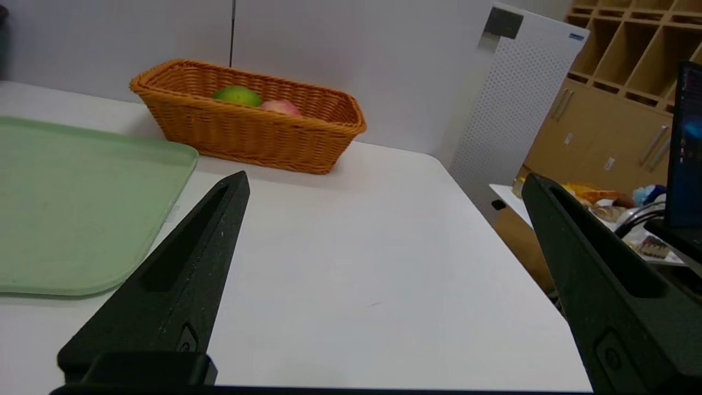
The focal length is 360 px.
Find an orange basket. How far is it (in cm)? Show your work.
Position in the image: (252, 135)
Edges: (137, 94), (352, 139)
Size in pixels = √((352 - 137)² + (139 - 94)²) = 220 px
Actual size ≈ 25.8 cm
Distance from the camera = focal length · actual size / size in pixels = 360 · 25.8 / 220 = 42.2 cm
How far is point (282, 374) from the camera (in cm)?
23.2
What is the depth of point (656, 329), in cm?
6.9
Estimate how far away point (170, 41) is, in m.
0.56
